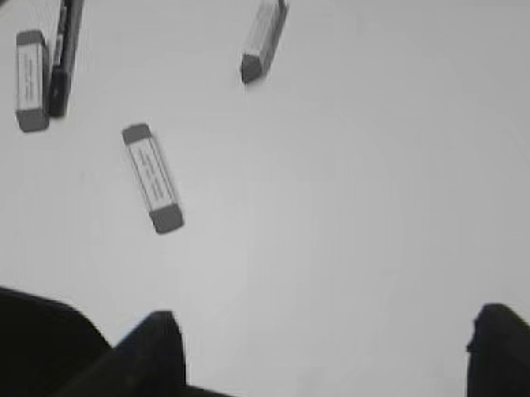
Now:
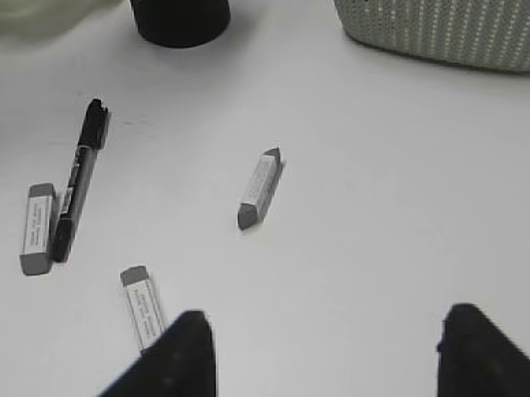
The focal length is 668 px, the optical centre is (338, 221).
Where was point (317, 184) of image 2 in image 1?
[324, 31]
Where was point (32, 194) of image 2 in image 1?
[19, 42]
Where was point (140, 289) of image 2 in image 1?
[143, 149]
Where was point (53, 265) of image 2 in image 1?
[51, 121]
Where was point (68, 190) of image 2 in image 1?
[59, 37]
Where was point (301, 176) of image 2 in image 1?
[307, 21]
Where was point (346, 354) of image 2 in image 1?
[356, 214]
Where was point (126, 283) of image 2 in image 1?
[128, 141]
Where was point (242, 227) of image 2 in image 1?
[245, 80]
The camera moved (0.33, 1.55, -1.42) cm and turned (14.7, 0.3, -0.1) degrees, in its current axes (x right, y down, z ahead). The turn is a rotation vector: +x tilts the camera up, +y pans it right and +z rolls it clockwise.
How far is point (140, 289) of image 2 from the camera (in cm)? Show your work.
Match in image 1: (143, 149)
Lens distortion: small
Without the rotation = (143, 149) rotated by (-14.7, -0.3, 0.1) degrees = (138, 321)
Parallax in y = 321 − 289 = 32 px
Pixels from centre = 321 − 221 = 100 px
Depth = (focal length × move down − pixels from centre × move ahead) / parallax = (668 × 1.55 − 100 × (-1.42)) / 32 = (1035.4 − (-142)) / 32 = 1177.4 / 32 = 36.8 cm
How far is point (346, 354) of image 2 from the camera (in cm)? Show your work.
Match in image 1: (356, 214)
Lens distortion: small
Without the rotation = (356, 214) rotated by (-14.7, -0.3, 0.1) degrees = (353, 389)
Parallax in y = 389 − 354 = 35 px
Pixels from centre = 389 − 221 = 168 px
Depth = (focal length × move down − pixels from centre × move ahead) / parallax = (668 × 1.55 − 168 × (-1.42)) / 35 = (1035.4 − (-238.56)) / 35 = 1273.96 / 35 = 36.4 cm
